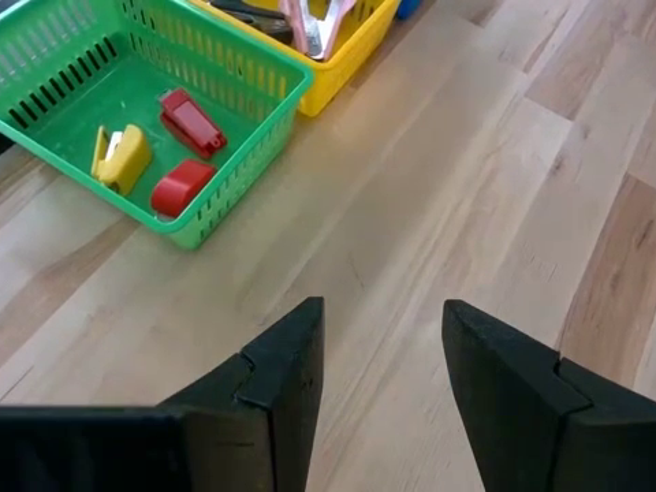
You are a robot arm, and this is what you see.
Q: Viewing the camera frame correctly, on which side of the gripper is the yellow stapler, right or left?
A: Left.
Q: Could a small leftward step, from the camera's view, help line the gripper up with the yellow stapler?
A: Yes.
